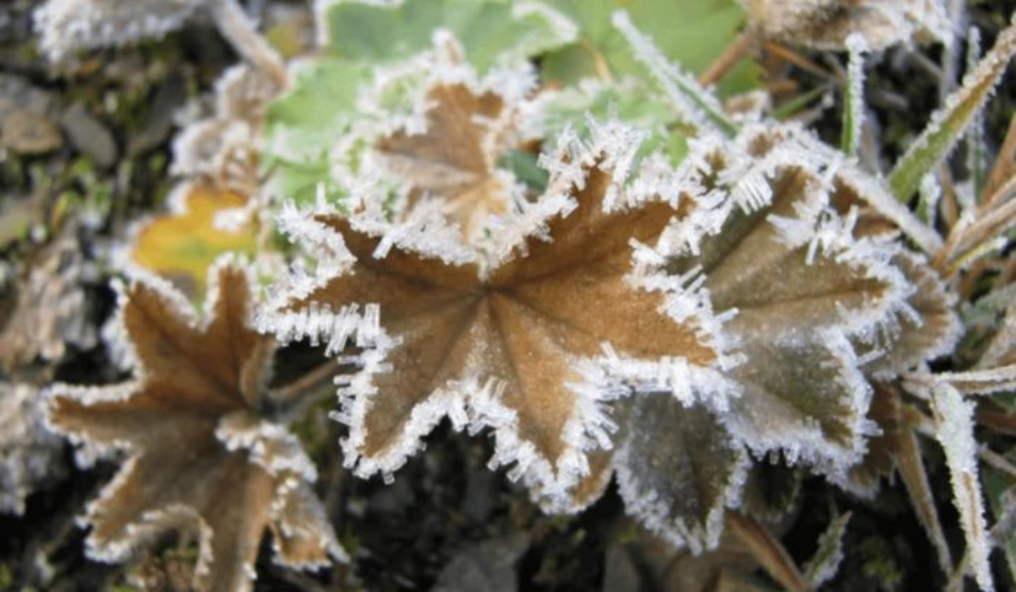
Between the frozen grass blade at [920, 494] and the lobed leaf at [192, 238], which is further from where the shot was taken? My answer is the lobed leaf.
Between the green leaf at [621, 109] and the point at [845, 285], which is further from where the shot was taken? My answer is the green leaf at [621, 109].
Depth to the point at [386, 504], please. Somewhere near 19.4 centimetres.
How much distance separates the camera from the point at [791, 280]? Close to 16.3 centimetres.
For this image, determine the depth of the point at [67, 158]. It's 21.6 centimetres away.
